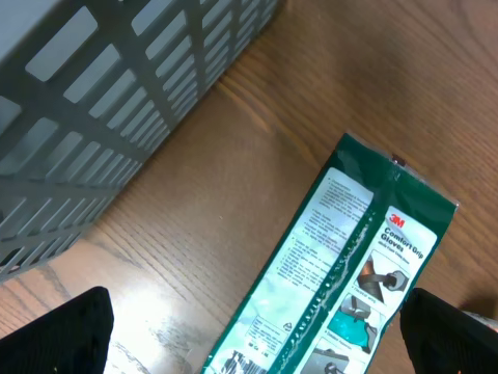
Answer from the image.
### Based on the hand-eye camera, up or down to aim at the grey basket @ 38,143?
Go up to aim at the grey basket @ 38,143.

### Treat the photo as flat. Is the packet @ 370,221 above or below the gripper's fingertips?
The packet @ 370,221 appears above the gripper's fingertips in the photo.

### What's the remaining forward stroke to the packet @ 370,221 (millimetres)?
Around 212 mm forward.

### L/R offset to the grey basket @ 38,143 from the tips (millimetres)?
Should be 82 mm left.

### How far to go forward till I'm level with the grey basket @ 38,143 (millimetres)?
Approx. 51 mm.

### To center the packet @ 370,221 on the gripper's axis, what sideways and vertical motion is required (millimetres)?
The sideways and vertical offset from the gripper's axis to the packet @ 370,221 is 115 mm right and 103 mm down.

